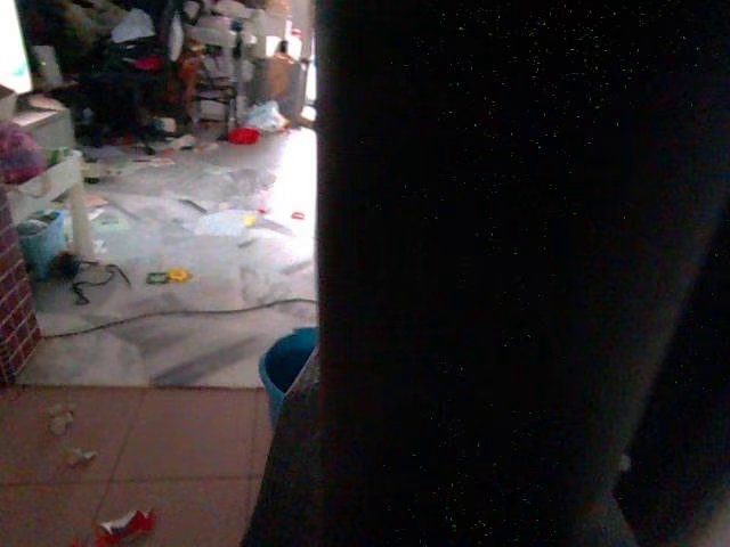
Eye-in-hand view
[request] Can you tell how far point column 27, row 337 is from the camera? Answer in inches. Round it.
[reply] That's 45 inches.
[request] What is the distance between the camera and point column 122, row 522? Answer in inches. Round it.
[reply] Maybe 33 inches.
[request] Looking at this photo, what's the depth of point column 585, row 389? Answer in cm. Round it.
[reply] Looks like 6 centimeters.
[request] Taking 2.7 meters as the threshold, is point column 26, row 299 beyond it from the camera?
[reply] No
